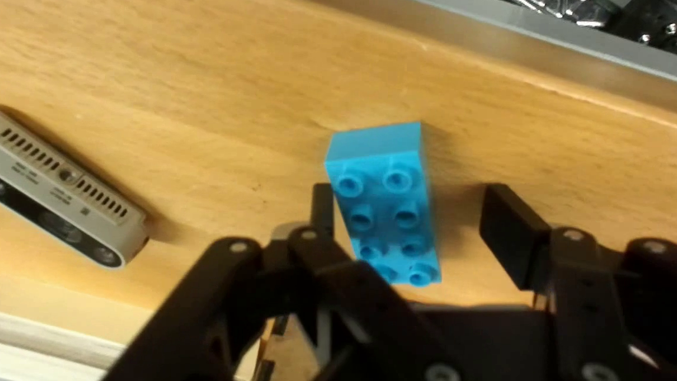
Which one is more distant from the lens: pixel (279, 17) or pixel (248, 290)?
Pixel (279, 17)
Is pixel (32, 243) more remote from the camera than the blue block located at (384, 204)?
Yes
Is distance camera to pixel (429, 318) smaller than 20 cm?
Yes
Between pixel (309, 268) and pixel (31, 172), which is at greater depth?
Pixel (31, 172)
How far into the scene is pixel (437, 167), counting from the camera in cm?
16.9 cm
How far do you reckon pixel (437, 167) is from the blue block located at (384, 204) in cm?
2.9 cm
Any idea how far pixel (279, 17) is from pixel (31, 172) in cm?
12.4 cm
